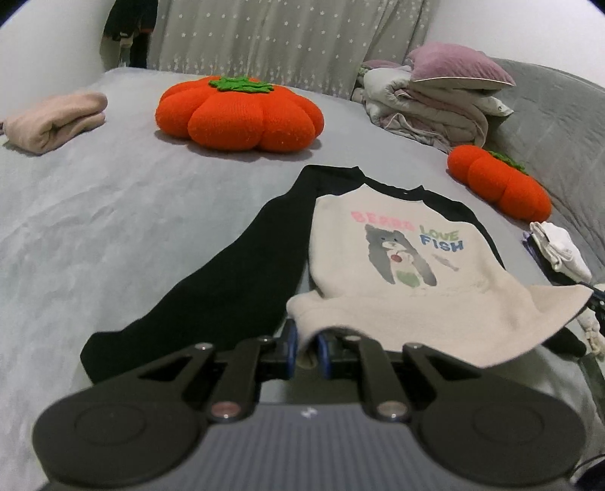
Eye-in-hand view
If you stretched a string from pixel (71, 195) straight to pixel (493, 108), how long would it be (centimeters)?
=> 148.2 cm.
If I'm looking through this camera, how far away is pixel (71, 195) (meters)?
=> 0.295 m.
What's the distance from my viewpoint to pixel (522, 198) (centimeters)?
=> 61.3 cm.
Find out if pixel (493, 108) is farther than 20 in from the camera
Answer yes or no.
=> Yes.
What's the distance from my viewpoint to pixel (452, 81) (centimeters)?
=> 81.7 cm.
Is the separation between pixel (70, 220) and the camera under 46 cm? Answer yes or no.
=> Yes.
